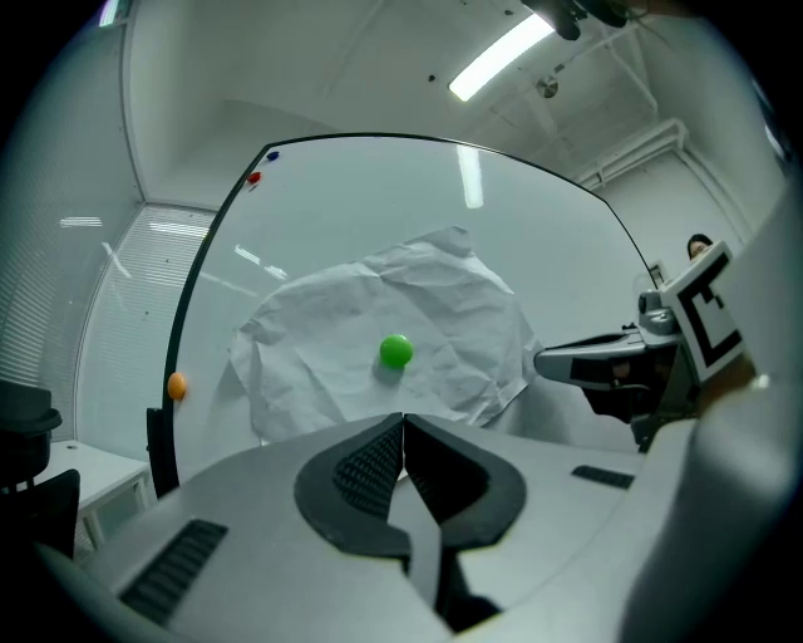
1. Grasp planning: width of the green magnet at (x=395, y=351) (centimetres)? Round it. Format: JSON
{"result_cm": 3}
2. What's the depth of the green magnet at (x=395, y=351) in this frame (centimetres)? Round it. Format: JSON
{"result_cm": 17}
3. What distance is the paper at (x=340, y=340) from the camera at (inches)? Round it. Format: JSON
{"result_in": 7}
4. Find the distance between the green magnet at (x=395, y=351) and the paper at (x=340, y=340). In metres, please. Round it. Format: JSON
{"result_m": 0.05}
